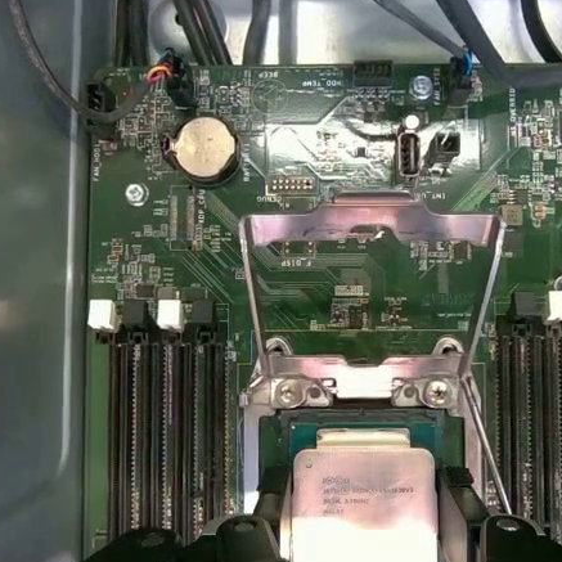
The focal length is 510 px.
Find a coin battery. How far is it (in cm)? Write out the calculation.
Pixel: (206, 148)
Edge pixels: (185, 123), (222, 181)
Span in pixels = √((222 − 185)² + (181 − 123)²) = 69 px
Real span ≈ 2.3 cm
Depth = focal length × real span ÷ span in pixels = 510 × 2.3 ÷ 69 = 17.0 cm
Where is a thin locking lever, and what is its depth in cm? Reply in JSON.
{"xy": [488, 454], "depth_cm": 16.1}
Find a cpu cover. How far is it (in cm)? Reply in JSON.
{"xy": [369, 217], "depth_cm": 16.6}
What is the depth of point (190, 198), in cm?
16.9
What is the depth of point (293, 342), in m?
0.17
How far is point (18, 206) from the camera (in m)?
0.14
